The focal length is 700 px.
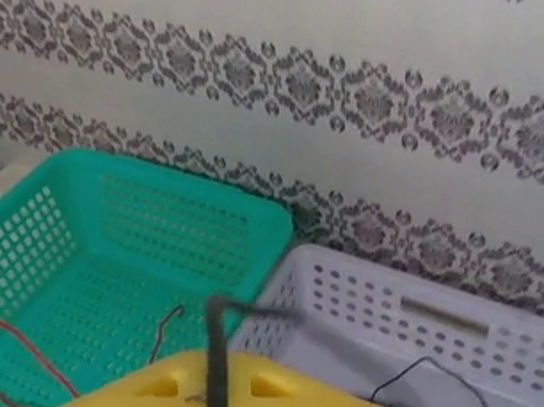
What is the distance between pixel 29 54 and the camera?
0.705 meters

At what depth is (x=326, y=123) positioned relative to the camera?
22.56 inches

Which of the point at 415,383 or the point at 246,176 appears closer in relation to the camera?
the point at 415,383

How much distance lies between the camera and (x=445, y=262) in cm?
60.2

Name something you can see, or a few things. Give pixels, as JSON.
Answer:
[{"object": "black cable", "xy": [214, 404]}]

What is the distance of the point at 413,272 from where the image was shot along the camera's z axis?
0.627 meters

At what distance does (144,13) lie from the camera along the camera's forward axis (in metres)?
0.593

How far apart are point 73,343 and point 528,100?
0.428 m

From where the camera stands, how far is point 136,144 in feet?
2.326

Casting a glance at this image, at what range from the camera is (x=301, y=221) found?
2.156 feet

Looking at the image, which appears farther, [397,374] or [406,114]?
[397,374]

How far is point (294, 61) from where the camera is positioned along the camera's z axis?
1.802 ft

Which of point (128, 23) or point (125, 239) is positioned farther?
point (125, 239)

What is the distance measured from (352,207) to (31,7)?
1.202 feet

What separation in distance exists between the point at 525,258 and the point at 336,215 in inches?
6.20

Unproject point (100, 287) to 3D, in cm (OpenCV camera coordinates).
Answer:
(-16.7, 8.0, 67.9)

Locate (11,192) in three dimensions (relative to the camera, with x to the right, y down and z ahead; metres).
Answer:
(-0.240, -0.010, 0.631)

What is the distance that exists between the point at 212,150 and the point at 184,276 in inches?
4.86
